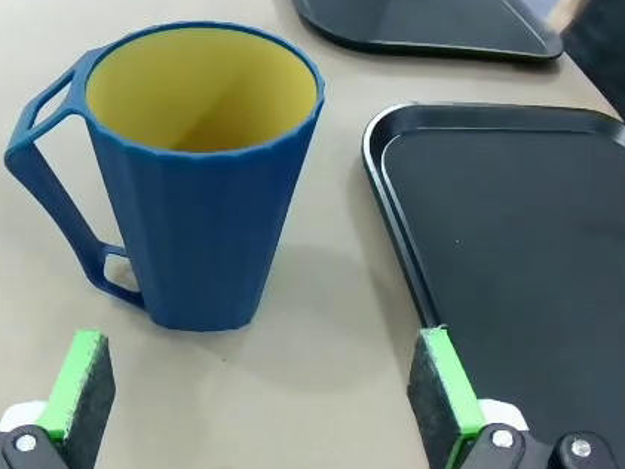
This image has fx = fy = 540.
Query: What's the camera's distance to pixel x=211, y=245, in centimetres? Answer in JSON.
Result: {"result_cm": 17.5}
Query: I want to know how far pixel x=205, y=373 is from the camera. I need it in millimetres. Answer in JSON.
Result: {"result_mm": 225}
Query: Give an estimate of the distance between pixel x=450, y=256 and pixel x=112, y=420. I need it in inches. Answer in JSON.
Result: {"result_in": 7.4}
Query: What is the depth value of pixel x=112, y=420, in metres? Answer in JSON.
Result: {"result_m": 0.204}
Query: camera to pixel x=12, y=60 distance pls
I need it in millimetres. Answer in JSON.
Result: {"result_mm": 352}
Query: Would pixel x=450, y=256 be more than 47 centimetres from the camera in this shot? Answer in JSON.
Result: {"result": false}
